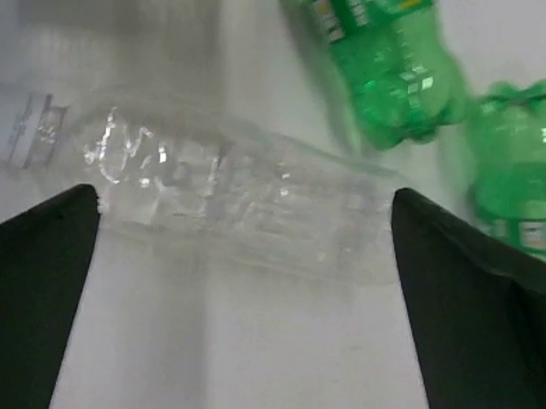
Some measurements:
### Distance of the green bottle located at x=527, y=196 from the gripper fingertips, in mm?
About 227 millimeters

